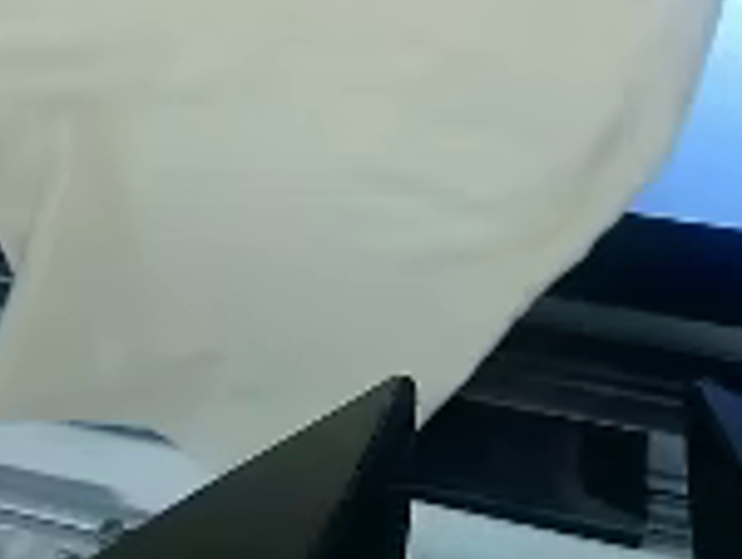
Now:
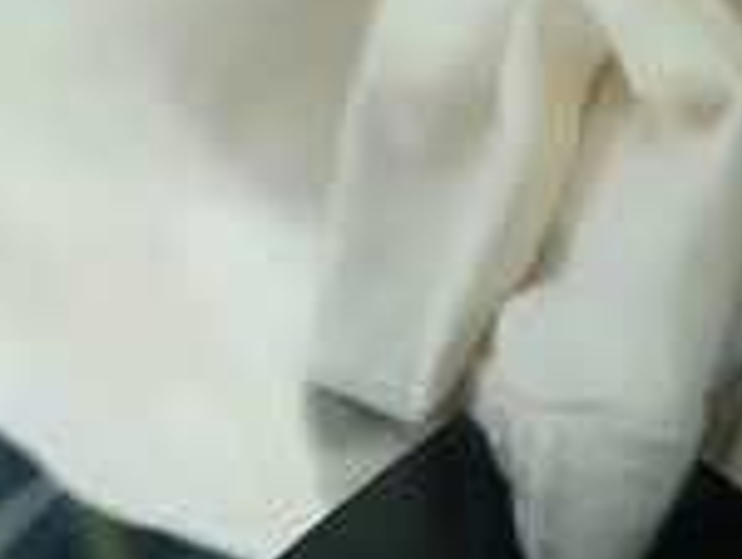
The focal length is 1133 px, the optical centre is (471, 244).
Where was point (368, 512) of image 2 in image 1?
on the gripper
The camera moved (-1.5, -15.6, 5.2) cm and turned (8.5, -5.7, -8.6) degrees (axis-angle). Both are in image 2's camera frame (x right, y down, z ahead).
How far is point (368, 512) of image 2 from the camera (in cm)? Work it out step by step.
In image 1: it moves with the camera, so can't triangulate
Estimated depth ≈ 11.5 cm
